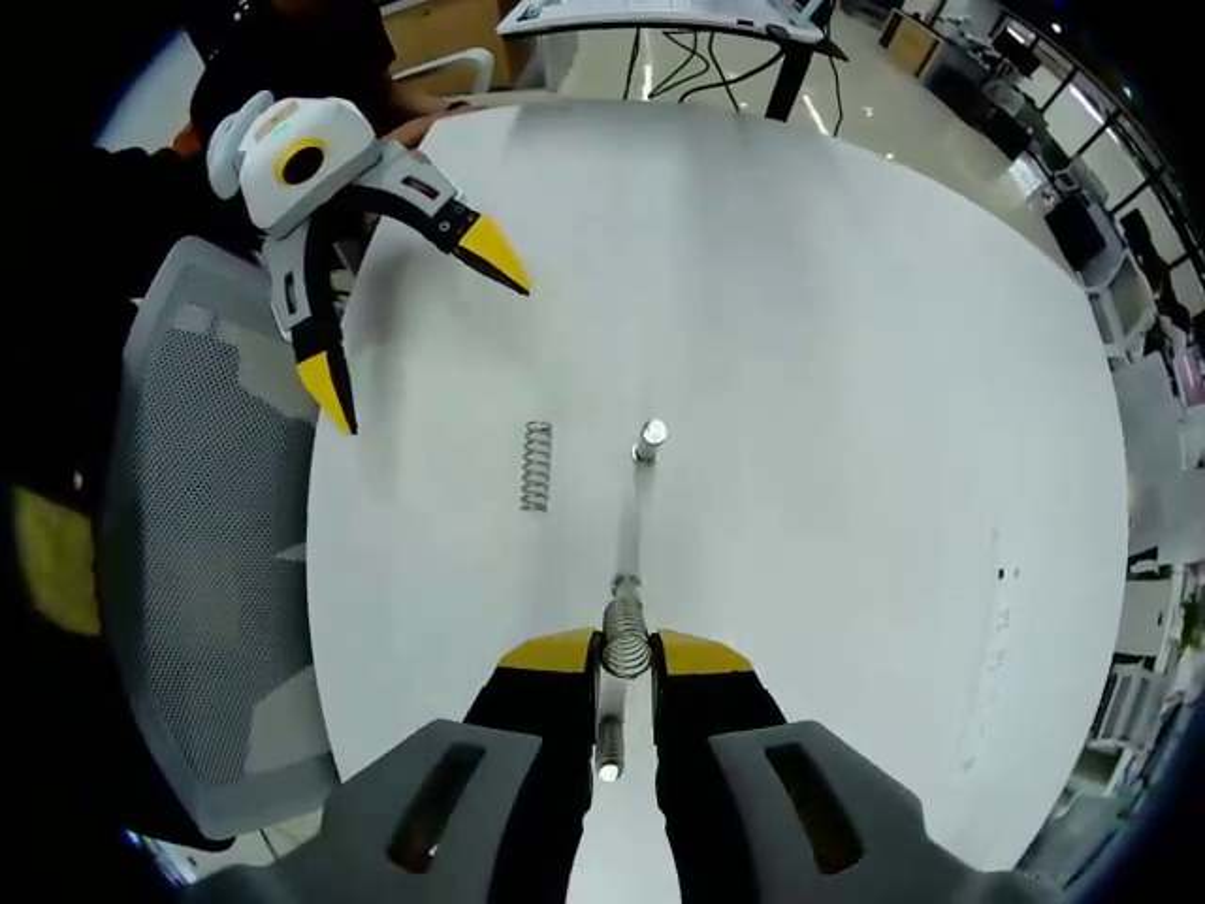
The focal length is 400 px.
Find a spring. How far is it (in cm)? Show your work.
Location: (537, 434)
Opposite edges: (534, 511), (538, 421)
Apparent size = sqrt((538 - 534)^2 + (511 - 421)^2) = 90 px
Real size: about 5.5 cm
Depth = focal length * real size / apparent size = 400 * 5.5 / 90 = 24.4 cm
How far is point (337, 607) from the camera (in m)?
0.219
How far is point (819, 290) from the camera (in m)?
0.260
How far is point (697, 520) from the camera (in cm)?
23.2
